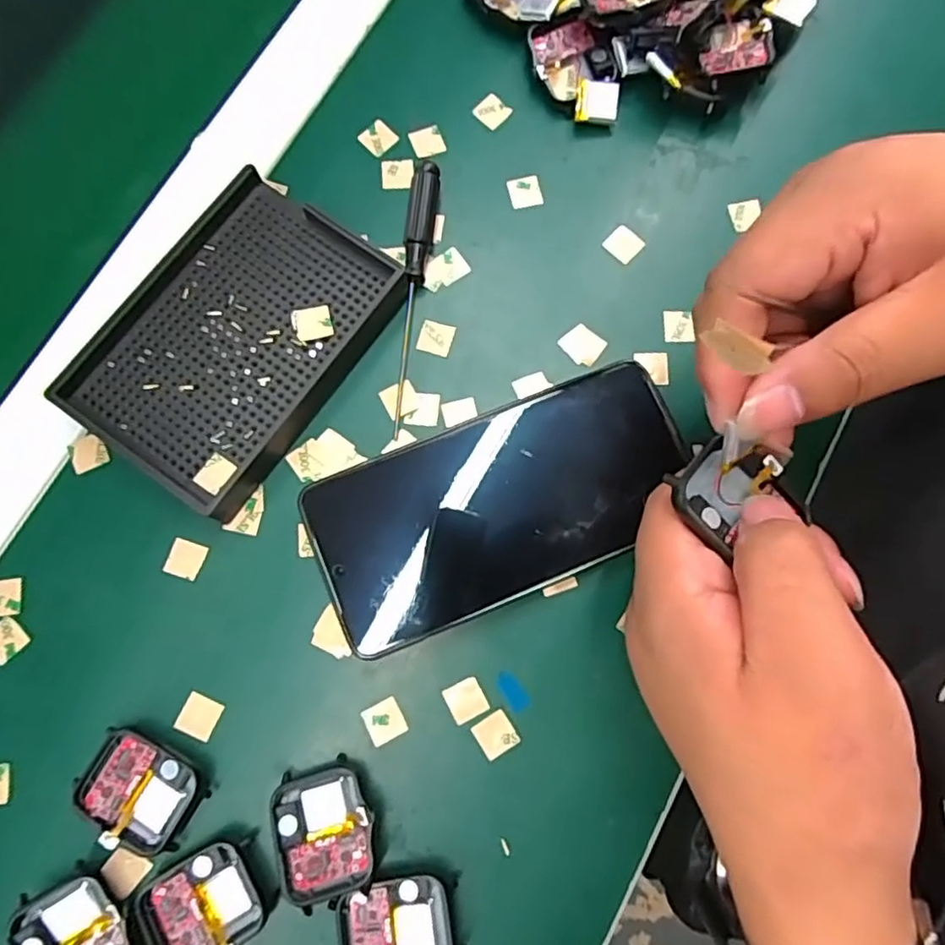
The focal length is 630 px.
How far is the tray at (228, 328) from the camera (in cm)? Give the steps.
Opposite edges: (334, 220), (139, 468)
Real size across the view: about 14.2 cm
Size in the image = sqrt((334 - 139)^2 + (468 - 220)^2) = 315 px
Distance = focal length * real size / size in the image = 630 * 14.2 / 315 = 28.4 cm
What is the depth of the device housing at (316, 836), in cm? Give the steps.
Opposite edges: (322, 765), (322, 903)
Real size across the view: about 5.4 cm
Size in the image = 903 - 765 = 138 px
Distance = focal length * real size / size in the image = 630 * 5.4 / 138 = 24.7 cm
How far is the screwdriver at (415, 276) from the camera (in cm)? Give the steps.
Opposite edges: (430, 159), (394, 437)
Real size across the view: about 12.9 cm
Size in the image = sqrt((430 - 394)^2 + (437 - 159)^2) = 280 px
Distance = focal length * real size / size in the image = 630 * 12.9 / 280 = 29.0 cm
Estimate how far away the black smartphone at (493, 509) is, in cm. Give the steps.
Opposite edges: (325, 580), (678, 432)
Real size across the view: about 16.6 cm
Size in the image = sqrt((678 - 325)^2 + (580 - 432)^2) = 383 px
Distance = focal length * real size / size in the image = 630 * 16.6 / 383 = 27.3 cm
